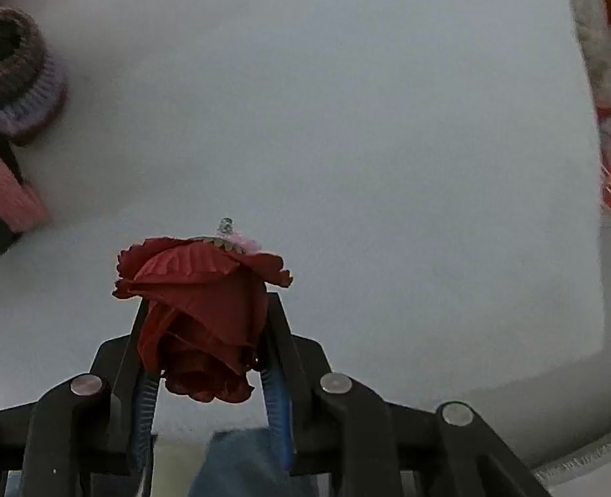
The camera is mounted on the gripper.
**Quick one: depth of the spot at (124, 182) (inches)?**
It's 8.2 inches away.

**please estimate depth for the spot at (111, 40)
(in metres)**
0.193 metres, roughly.

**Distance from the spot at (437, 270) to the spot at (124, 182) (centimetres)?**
Just about 19.1 centimetres.

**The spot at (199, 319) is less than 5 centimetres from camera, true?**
no

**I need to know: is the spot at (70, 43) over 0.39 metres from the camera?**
no

